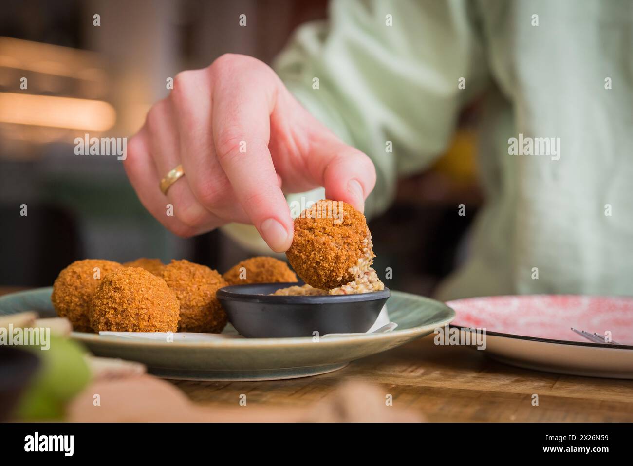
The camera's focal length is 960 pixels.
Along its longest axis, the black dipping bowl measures 2.6 inches.
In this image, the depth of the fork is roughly 18.0 inches.
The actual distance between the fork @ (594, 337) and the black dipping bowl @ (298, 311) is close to 6.0 inches.
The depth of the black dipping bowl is 15.8 inches.
